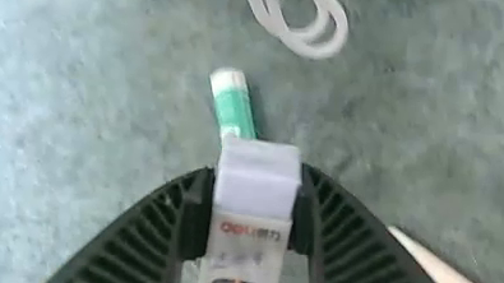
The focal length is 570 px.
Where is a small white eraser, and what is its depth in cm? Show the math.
Location: (241, 259)
Endpoints: (200, 264), (279, 278)
Span in pixels = sqrt((279 - 200)^2 + (278 - 264)^2) = 80 px
Real span ≈ 1.8 cm
Distance = focal length * real span / span in pixels = 570 * 1.8 / 80 = 12.8 cm
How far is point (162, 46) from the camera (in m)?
0.369
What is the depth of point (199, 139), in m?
0.336
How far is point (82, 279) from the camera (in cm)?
9.3
